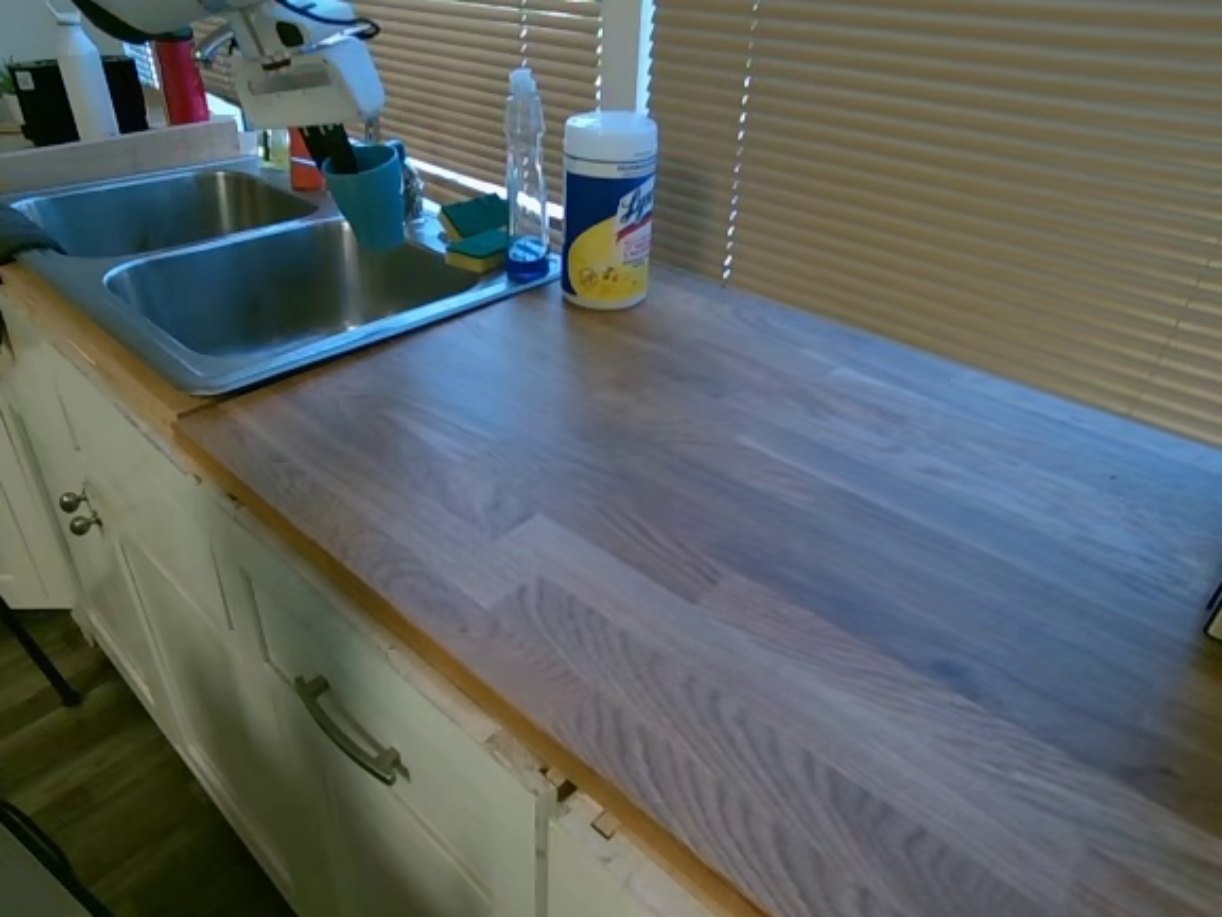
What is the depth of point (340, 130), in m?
0.90
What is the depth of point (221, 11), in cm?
73.8
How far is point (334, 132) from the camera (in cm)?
89.2
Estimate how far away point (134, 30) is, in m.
0.74
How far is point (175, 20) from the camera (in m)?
0.73
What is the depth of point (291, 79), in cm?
86.1
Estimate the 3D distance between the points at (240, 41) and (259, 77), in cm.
6.3
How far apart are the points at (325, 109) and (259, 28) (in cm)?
9.3
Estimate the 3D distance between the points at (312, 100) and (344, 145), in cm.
6.3
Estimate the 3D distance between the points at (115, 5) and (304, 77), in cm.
18.5
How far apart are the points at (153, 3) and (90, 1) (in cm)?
4.9
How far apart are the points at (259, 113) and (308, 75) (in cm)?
11.2
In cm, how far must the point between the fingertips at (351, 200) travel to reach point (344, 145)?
6.6
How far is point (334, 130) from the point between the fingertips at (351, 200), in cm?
8.7
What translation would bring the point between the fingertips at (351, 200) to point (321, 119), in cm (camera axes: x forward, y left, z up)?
-8.5, 1.2, 6.2
